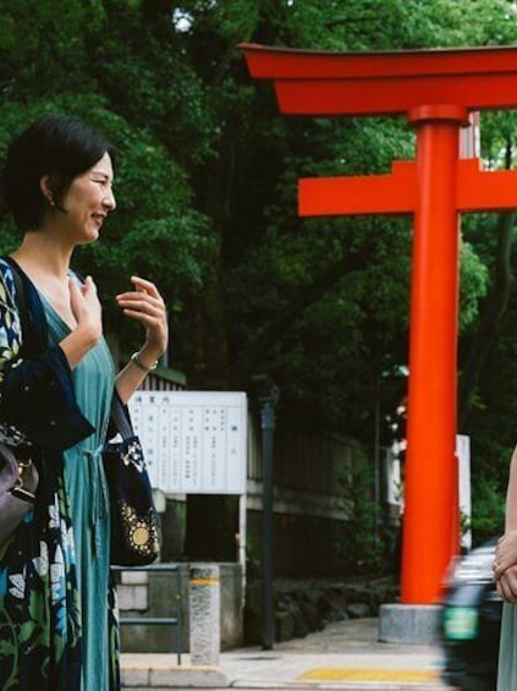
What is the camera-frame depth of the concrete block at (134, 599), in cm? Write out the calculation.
Edge pixels: (116, 597), (147, 597)
True span across the line of sight ≈ 26.6 cm
Apparent span = 147 - 116 = 31 px
Focal length ≈ 1400 px
Distance from the camera = focal length * true span / apparent span = 1400 * 26.6 / 31 = 1201.3 cm
